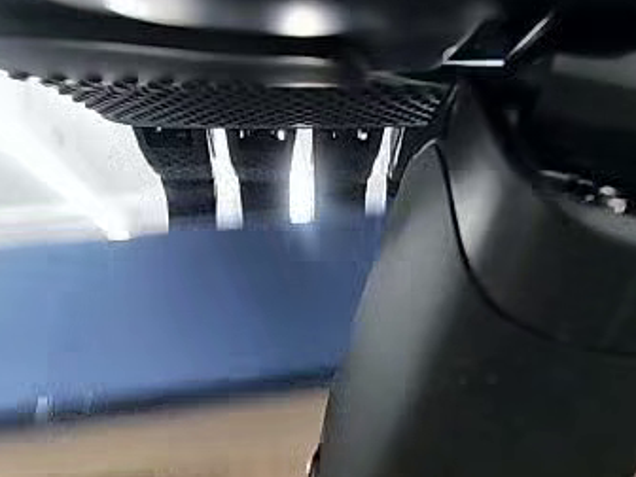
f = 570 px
<question>What's the as-the-crow-flies distance from point column 91, row 188 to point column 31, row 320? Answer in mm.</question>
<answer>The straight-line distance between point column 91, row 188 and point column 31, row 320 is 108 millimeters.</answer>
<question>Is point column 633, row 78 or point column 91, row 188 the nearer one?</question>
<answer>Of point column 633, row 78 and point column 91, row 188, the shallower in depth is point column 633, row 78.</answer>
<question>Between point column 301, row 296 and point column 578, row 205, which is further from where the shot was taken?</question>
<answer>As for point column 578, row 205 and point column 301, row 296, the farther away is point column 301, row 296.</answer>
